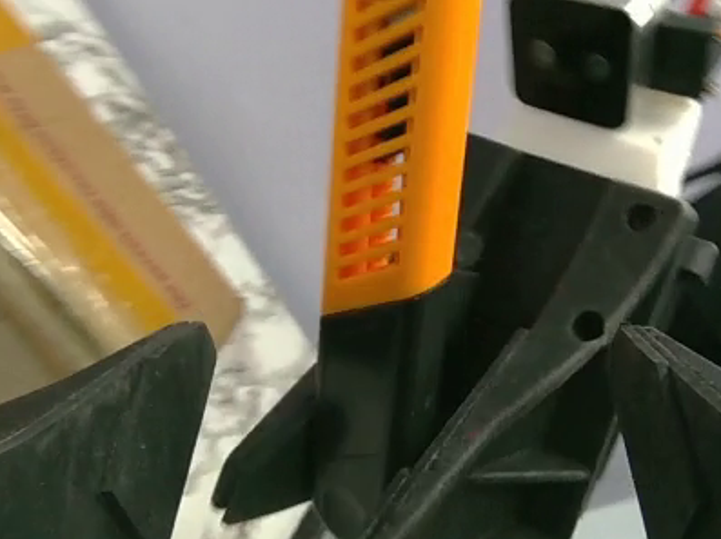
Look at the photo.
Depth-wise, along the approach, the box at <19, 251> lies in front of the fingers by 112 mm.
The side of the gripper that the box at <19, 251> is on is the left.
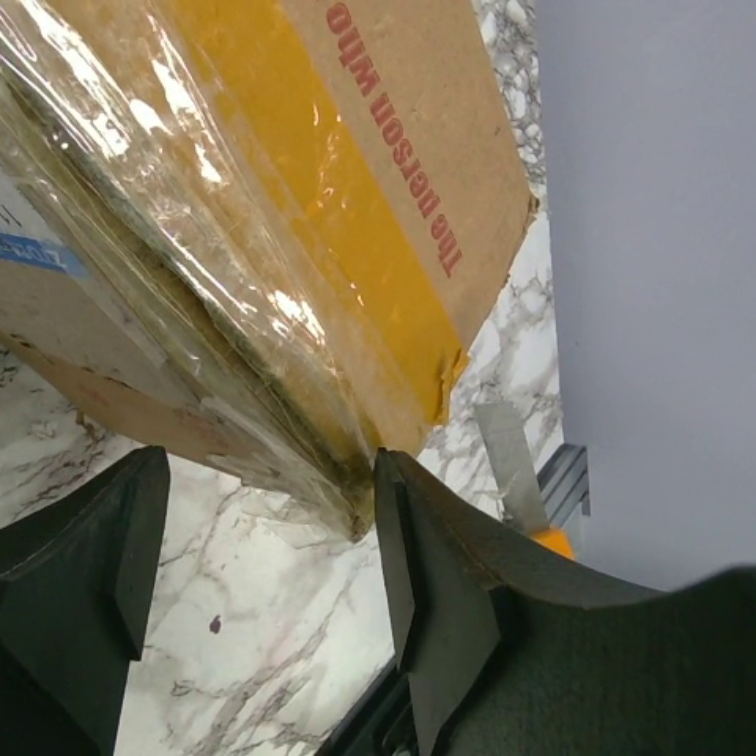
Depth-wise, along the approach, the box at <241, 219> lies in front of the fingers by 14 mm.
